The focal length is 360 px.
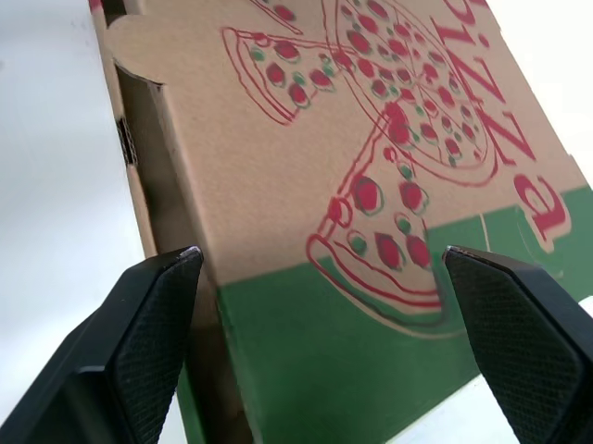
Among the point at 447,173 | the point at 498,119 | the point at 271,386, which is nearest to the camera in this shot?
the point at 271,386

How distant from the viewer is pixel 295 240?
94 mm

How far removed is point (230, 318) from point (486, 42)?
21.1 cm

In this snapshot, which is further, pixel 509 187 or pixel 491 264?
pixel 509 187

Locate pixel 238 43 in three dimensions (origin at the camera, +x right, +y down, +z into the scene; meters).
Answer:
(-0.017, -0.054, 0.109)

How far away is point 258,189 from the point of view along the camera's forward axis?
94mm

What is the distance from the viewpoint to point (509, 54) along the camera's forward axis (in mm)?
211

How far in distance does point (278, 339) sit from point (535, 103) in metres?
0.206

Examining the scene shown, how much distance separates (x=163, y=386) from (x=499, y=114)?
0.185 meters

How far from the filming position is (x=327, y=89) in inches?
4.79

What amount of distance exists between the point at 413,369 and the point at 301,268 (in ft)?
0.134

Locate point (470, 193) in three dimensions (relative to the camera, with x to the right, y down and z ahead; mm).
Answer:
(67, -11, 140)

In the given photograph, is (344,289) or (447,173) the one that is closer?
(344,289)

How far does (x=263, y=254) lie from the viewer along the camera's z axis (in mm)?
88

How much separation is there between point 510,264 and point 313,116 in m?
0.068

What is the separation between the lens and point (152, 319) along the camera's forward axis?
2.79 inches

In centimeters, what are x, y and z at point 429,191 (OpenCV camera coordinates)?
(4.7, -1.1, 12.8)

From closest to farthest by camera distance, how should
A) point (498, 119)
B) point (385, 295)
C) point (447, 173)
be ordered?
point (385, 295) < point (447, 173) < point (498, 119)

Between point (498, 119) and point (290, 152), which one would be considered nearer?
point (290, 152)

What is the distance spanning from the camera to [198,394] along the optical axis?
9.0 cm

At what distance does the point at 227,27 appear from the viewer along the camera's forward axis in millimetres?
109

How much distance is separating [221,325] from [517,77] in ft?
0.708

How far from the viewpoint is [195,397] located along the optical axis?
91 millimetres
